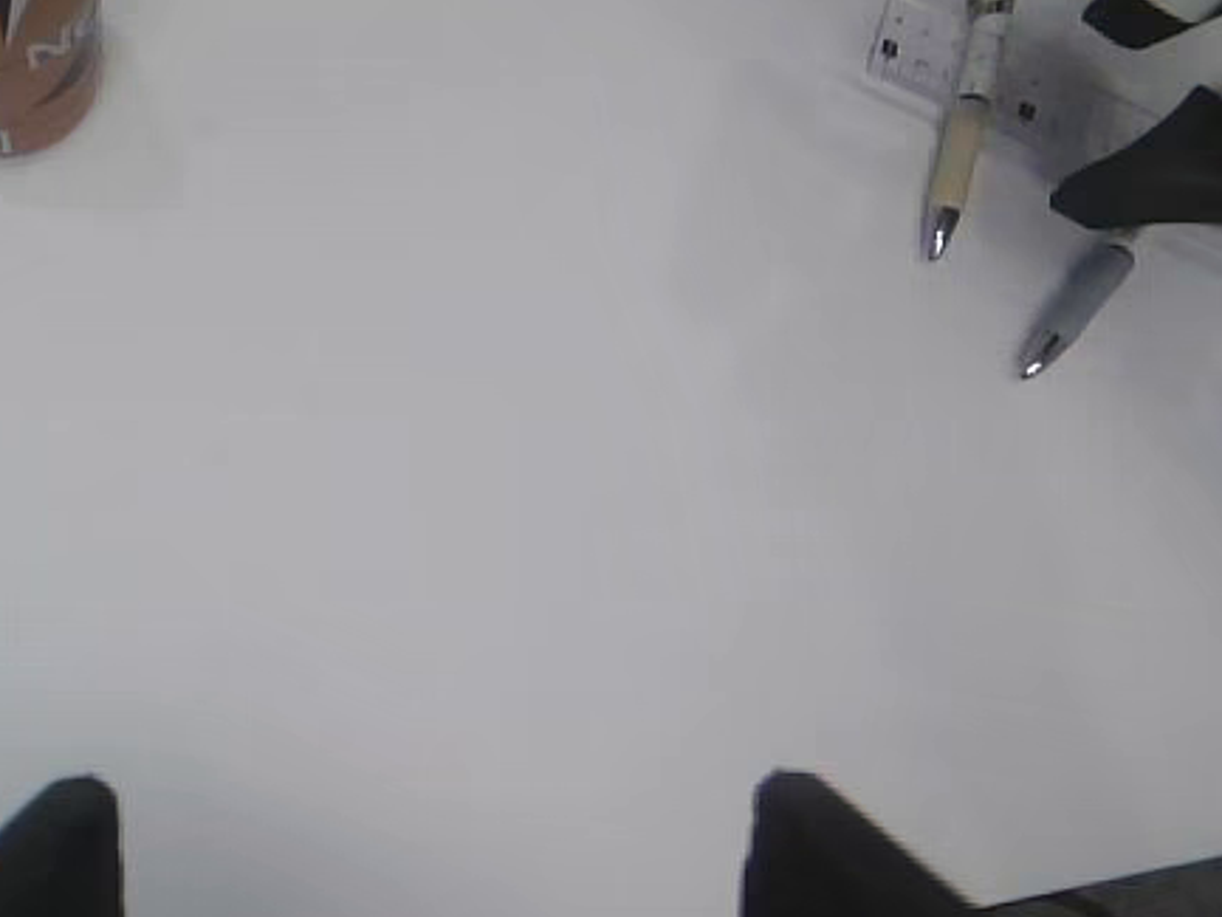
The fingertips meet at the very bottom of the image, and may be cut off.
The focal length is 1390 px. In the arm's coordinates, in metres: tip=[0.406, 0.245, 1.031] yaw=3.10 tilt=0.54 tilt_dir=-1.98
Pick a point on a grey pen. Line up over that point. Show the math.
Grey pen: at (1102, 272)
Going straight down, the gripper lands at: (215, 749)
Error right in the picture ≈ 0.286 m
Error up in the picture ≈ 0.156 m
Picture right, in the arm's axes = (cos(yaw), sin(yaw)) = (cos(3.10), sin(3.10)) = (-0.999, 0.042)
Picture up, in the arm's axes = (-sin(yaw), cos(yaw)) = (-0.042, -0.999)
Move = error right × picture right + error up × picture up = 0.286 × (-0.999, 0.042) + 0.156 × (-0.042, -0.999) = (-0.292, -0.144) m
New position = tip + move = (0.406, 0.245) + (-0.292, -0.144) = (0.114, 0.101) m
Distance to move = √((-0.292)² + (-0.144)²) = 0.326 m
Lined up already (within 0.02 m)? 0.326 ≥ 0.02, so no
